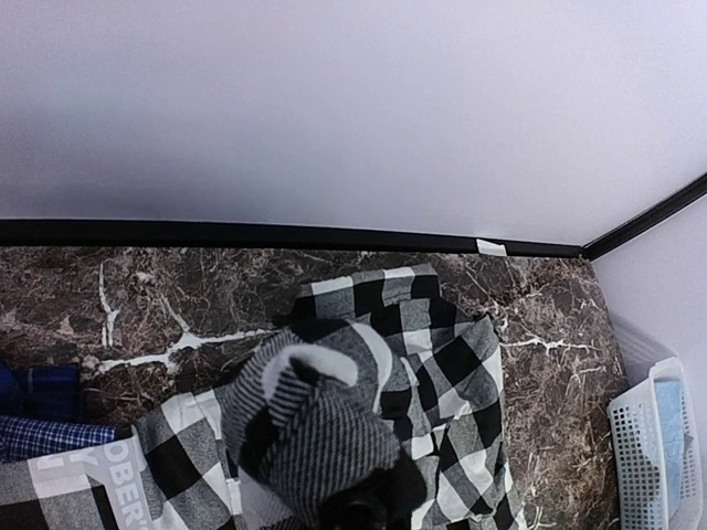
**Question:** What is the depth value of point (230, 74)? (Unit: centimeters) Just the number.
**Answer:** 20.8

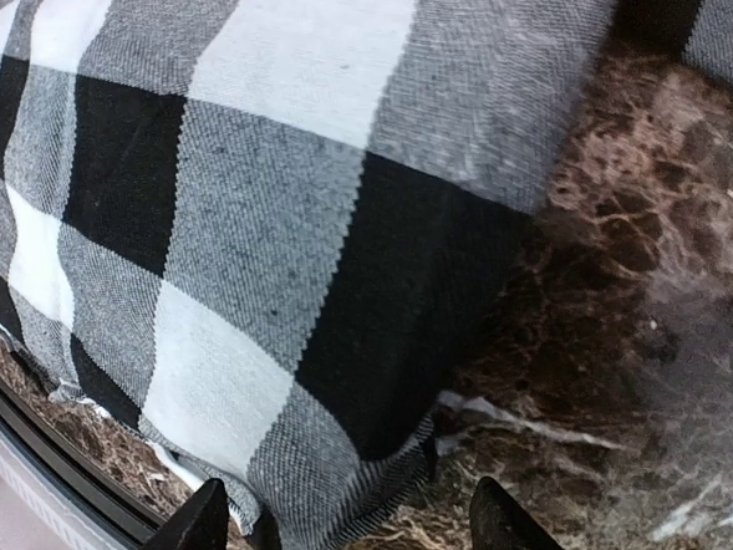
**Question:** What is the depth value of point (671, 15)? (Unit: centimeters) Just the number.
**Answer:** 6.6

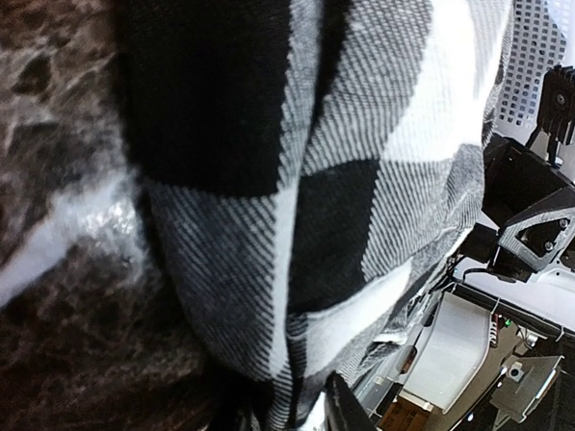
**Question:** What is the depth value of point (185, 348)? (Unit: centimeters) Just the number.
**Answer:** 6.6

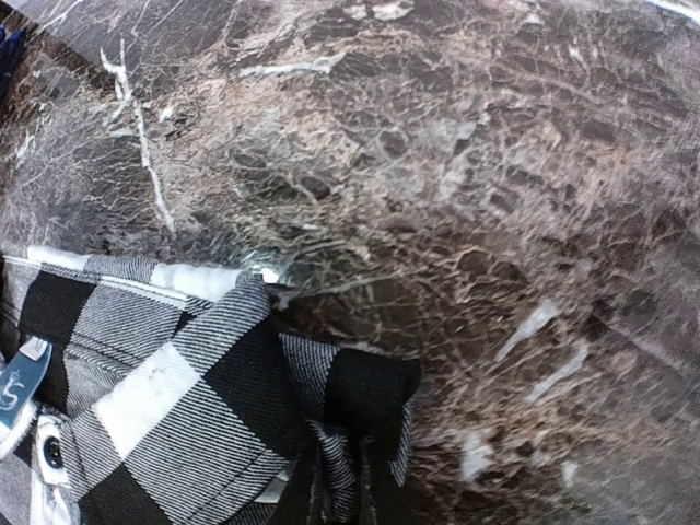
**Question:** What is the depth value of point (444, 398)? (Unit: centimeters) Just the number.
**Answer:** 10.1

